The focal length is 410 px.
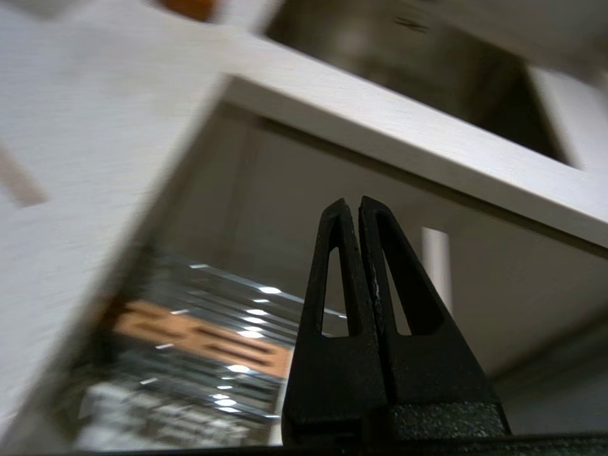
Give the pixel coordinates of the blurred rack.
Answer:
[190, 342]

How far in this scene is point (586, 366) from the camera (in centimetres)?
75.7

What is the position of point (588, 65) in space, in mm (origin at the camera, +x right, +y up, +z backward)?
(650, 372, -912)

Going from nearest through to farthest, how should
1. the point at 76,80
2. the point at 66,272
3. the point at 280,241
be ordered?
the point at 66,272 → the point at 76,80 → the point at 280,241

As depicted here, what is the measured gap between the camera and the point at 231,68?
1.504 feet

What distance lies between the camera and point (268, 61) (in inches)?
19.41

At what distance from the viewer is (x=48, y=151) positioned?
0.315 m

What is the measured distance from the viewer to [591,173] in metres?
0.609

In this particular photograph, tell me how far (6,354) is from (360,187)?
450mm

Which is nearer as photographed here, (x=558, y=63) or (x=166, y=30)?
(x=166, y=30)

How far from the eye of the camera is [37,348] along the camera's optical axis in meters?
0.227

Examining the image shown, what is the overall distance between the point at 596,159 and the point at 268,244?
0.560 metres

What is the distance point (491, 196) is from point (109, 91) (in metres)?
0.444

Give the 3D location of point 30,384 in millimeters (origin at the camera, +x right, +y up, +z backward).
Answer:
(-140, -80, -215)

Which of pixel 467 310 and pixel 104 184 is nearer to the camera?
pixel 104 184

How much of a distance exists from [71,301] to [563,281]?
0.669m

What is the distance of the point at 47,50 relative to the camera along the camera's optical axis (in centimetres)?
38.2

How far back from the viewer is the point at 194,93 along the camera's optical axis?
0.411m
